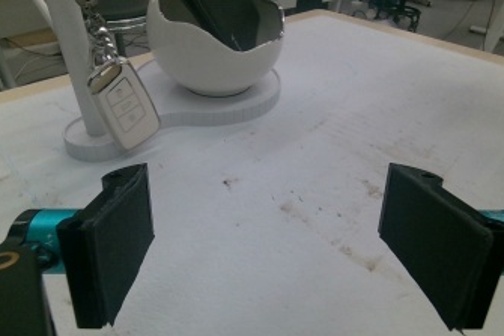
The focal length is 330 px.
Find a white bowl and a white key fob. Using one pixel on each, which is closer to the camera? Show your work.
White bowl: pixel (217, 70), depth ≈ 29.7 cm
White key fob: pixel (125, 107), depth ≈ 25.4 cm
Depths: 25.4 < 29.7
Closer to the camera: white key fob
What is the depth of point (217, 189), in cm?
25.4
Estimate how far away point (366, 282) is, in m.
0.20
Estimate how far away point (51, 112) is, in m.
0.33
